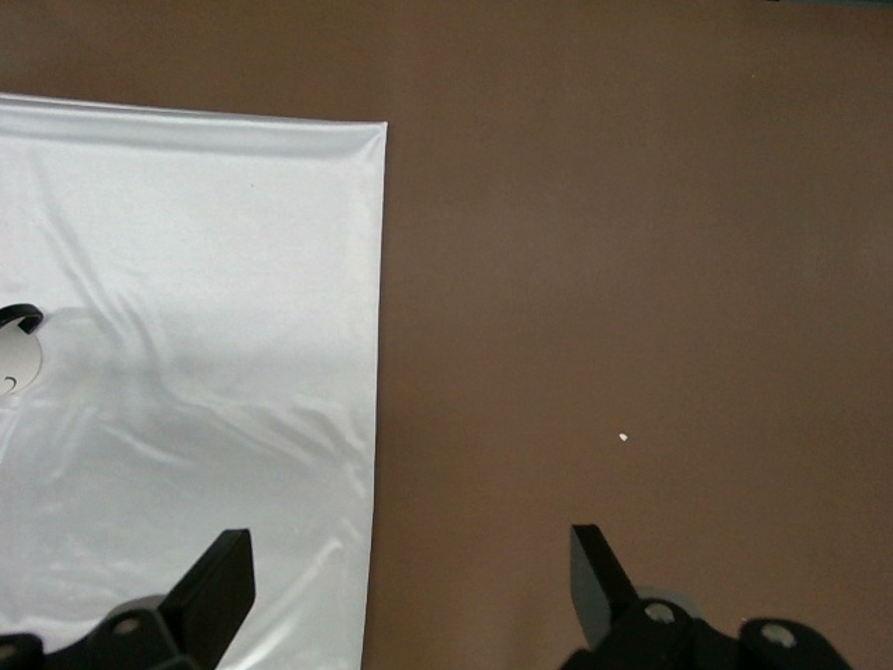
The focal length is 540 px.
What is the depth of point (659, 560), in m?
0.68
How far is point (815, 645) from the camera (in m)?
0.09
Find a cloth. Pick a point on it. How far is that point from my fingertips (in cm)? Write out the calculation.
Where the fingertips would meet: at (414, 533), depth ~ 16.4 cm
Cloth: at (197, 251), depth ~ 61.1 cm
Ahead = object depth - fingertip depth = 61.1 - 16.4 = 44.7 cm
Right of the fingertips ~ -27.6 cm
Down from the fingertips ~ -15.7 cm
Distance = sqrt(ahead**2 + right**2 + down**2) = sqrt(44.7**2 + (-27.6)**2 + (-15.7)**2) = 54.8 cm
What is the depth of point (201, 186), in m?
0.60
